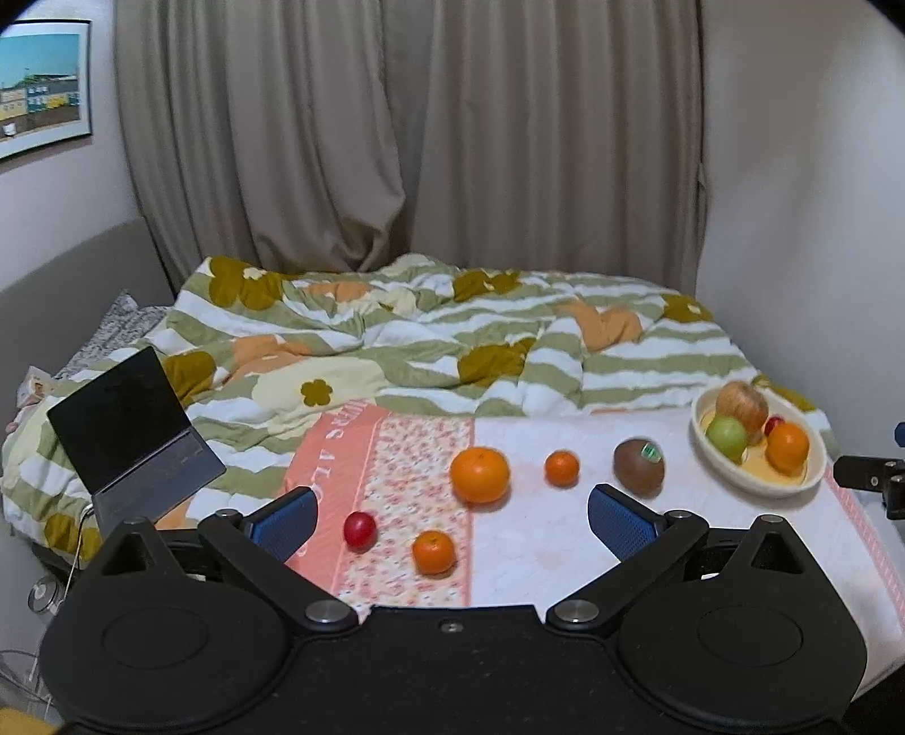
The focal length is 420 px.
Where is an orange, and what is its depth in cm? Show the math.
Pixel: (479, 470)
Opposite edges: (449, 474), (509, 474)
Size in pixels = 509 - 449 = 60 px
True size ≈ 5.6 cm
Depth = focal length * true size / size in pixels = 420 * 5.6 / 60 = 39.2 cm
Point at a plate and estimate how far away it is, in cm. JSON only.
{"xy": [705, 401], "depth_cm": 47.2}
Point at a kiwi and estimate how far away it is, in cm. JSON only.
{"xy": [639, 465], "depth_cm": 38.2}
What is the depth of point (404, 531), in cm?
37.3
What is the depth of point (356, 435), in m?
0.476
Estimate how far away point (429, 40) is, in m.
1.021
